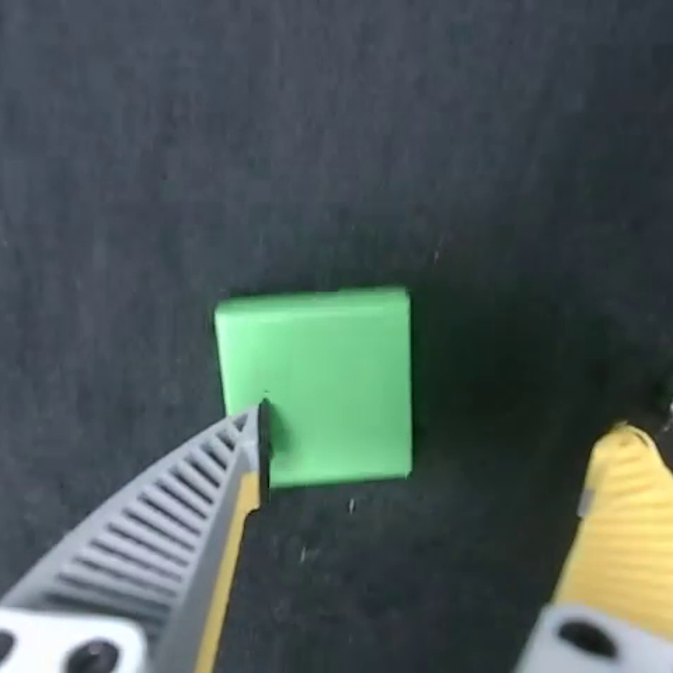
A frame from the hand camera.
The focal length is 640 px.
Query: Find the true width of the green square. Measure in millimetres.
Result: I'd estimate 33 mm.
